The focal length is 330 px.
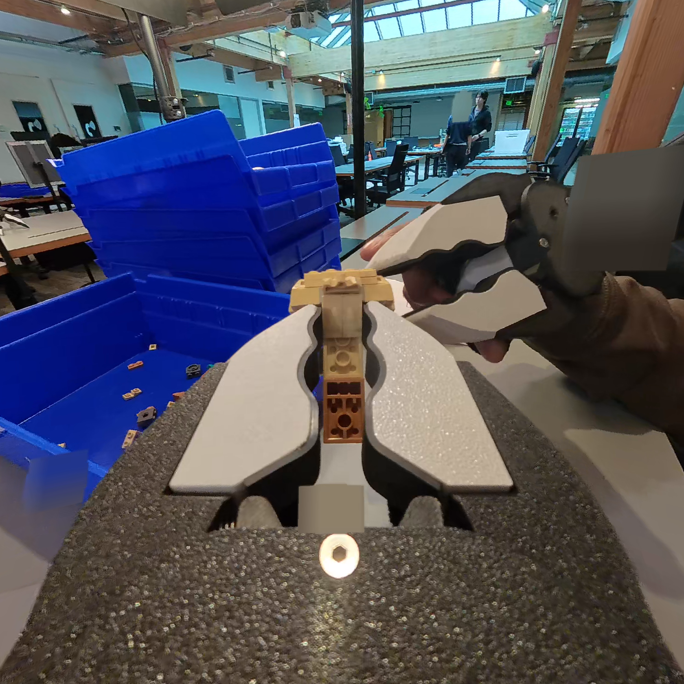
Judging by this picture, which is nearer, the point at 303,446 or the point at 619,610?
the point at 619,610

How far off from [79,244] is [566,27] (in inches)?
237.58

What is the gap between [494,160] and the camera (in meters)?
4.797

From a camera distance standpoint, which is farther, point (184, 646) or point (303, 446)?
point (303, 446)

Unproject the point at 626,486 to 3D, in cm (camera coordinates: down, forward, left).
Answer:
(11.0, 25.4, -21.7)

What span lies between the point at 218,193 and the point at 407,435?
0.345 m

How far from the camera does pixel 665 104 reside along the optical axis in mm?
1109

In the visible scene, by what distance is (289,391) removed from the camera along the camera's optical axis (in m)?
0.085

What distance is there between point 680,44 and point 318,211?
1502 mm

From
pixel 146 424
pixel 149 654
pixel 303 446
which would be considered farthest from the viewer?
pixel 146 424

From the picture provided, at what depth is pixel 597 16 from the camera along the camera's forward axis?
4.742m

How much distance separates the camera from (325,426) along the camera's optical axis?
128 mm

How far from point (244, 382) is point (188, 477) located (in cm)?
2.8

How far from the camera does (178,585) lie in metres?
0.048

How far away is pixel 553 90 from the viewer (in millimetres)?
4398

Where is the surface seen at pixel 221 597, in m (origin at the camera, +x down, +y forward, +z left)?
(0.035, 0.046, 0.017)

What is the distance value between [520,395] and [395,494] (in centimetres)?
32.3

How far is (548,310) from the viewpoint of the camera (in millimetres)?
178

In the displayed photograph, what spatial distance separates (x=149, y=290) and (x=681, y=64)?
1730 millimetres

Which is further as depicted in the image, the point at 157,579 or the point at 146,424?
the point at 146,424

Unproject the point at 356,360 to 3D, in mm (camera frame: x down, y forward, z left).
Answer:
(7, 132, -6)

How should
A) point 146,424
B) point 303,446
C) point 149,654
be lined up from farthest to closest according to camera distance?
1. point 146,424
2. point 303,446
3. point 149,654

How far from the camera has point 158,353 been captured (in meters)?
0.435
